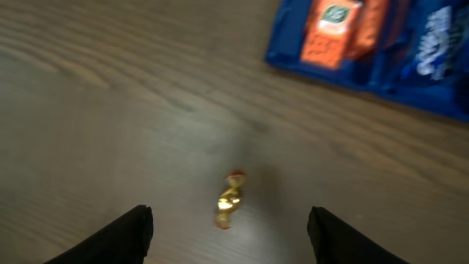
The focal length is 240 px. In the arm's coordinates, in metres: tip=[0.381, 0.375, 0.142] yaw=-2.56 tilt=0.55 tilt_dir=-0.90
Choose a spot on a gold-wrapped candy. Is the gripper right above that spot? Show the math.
Gold-wrapped candy: at (230, 199)
Spot straight below the gripper: (241, 172)
Error right in the picture ≈ -0.010 m
Error up in the picture ≈ -0.024 m
Picture right, in the arm's axes = (cos(yaw), sin(yaw)) = (cos(-2.56), sin(-2.56)) = (-0.836, -0.549)
Picture up, in the arm's axes = (-sin(yaw), cos(yaw)) = (0.549, -0.836)
Move = error right × picture right + error up × picture up = -0.010 × (-0.836, -0.549) + (-0.024) × (0.549, -0.836) = (-0.005, 0.026) m
Goal = tip + move = (0.381, 0.375) + (-0.005, 0.026) = (0.376, 0.401) m
Distance to move = √((-0.005)² + 0.026²) = 0.026 m
Lined up (within 0.02 m)? 0.026 ≥ 0.02, so no
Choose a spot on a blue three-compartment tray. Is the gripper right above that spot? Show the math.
Blue three-compartment tray: at (370, 74)
Spot straight below the gripper: (241, 172)
Error right in the picture ≈ 0.109 m
Error up in the picture ≈ 0.091 m
Picture right, in the arm's axes = (cos(yaw), sin(yaw)) = (cos(-2.56), sin(-2.56)) = (-0.836, -0.549)
Picture up, in the arm's axes = (-sin(yaw), cos(yaw)) = (0.549, -0.836)
Move = error right × picture right + error up × picture up = 0.109 × (-0.836, -0.549) + 0.091 × (0.549, -0.836) = (-0.041, -0.136) m
Goal = tip + move = (0.381, 0.375) + (-0.041, -0.136) = (0.340, 0.239) m
Distance to move = √((-0.041)² + (-0.136)²) = 0.142 m
Lined up (within 0.02 m)? 0.142 ≥ 0.02, so no
